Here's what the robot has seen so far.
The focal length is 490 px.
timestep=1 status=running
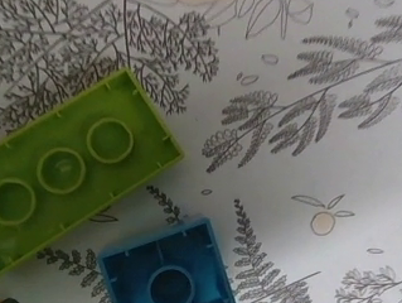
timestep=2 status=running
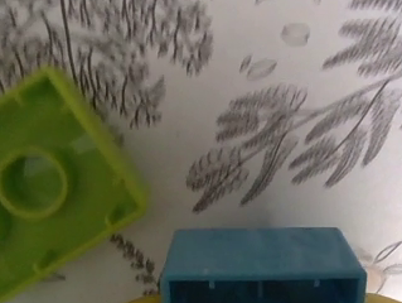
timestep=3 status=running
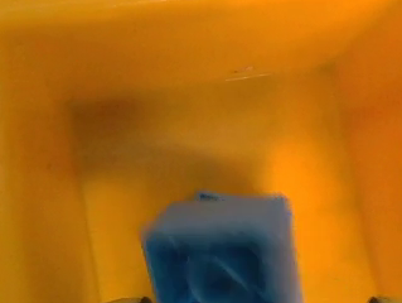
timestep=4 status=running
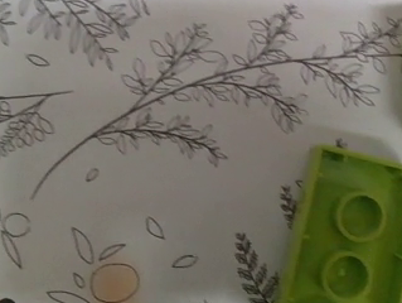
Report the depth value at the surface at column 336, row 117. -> about 136 millimetres
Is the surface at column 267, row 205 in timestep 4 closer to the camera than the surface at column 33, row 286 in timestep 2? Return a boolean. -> false
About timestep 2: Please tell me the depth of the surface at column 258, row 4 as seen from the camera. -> about 100 millimetres
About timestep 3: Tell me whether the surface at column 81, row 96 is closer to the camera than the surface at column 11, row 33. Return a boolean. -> false
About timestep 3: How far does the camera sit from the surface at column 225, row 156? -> about 181 millimetres
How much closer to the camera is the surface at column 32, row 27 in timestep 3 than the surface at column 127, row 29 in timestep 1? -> 52 millimetres
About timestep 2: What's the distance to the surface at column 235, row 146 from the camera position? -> about 105 millimetres
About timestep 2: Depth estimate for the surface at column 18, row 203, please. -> about 95 millimetres
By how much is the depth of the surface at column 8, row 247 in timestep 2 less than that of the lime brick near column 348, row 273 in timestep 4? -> 28 millimetres
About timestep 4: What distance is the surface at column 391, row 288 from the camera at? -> about 126 millimetres
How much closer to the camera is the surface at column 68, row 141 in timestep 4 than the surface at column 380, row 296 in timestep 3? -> 39 millimetres
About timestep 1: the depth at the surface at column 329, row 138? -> about 165 millimetres
